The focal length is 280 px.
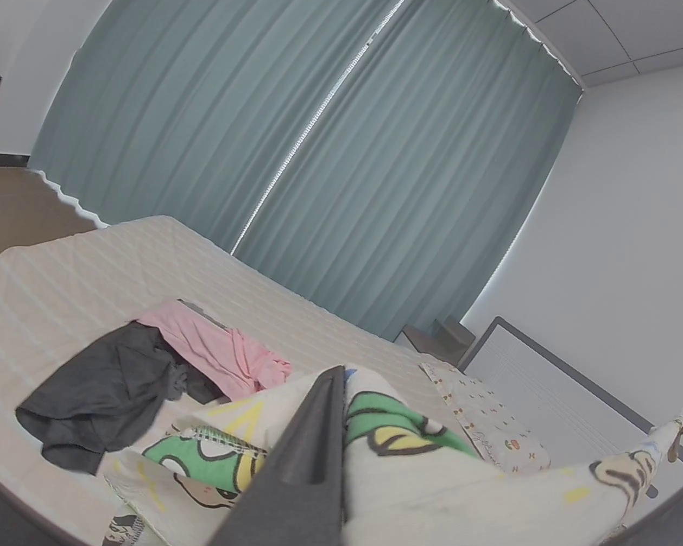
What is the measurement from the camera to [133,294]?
667 mm

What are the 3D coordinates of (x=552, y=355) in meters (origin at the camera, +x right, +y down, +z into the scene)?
(1.066, 0.459, 1.222)

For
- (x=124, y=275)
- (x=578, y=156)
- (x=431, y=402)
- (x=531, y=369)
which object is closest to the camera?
(x=124, y=275)

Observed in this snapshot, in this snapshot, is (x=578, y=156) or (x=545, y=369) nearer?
(x=545, y=369)

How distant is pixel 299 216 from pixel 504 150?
58.11 inches

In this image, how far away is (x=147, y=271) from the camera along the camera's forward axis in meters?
0.796

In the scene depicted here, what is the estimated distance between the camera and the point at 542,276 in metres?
1.516

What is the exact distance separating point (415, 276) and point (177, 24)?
223.1 cm

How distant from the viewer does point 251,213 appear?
61.58 inches

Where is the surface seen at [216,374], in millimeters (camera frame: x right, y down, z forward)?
(-258, 217, 555)

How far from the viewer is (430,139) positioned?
1.571m

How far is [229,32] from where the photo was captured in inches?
47.50

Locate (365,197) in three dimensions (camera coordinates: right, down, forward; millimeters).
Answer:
(141, -450, 1631)

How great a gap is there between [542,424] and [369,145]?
5.698 ft

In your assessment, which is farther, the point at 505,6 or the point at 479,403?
the point at 505,6

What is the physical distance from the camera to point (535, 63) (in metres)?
1.484

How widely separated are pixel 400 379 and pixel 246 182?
4.276ft

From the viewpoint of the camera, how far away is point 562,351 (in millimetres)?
1189

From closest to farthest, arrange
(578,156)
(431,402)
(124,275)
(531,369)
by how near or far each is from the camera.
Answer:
(124,275), (431,402), (531,369), (578,156)

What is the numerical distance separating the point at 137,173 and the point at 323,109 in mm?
1189

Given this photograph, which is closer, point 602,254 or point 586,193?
point 602,254

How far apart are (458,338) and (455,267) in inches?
19.15

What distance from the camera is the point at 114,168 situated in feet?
4.463
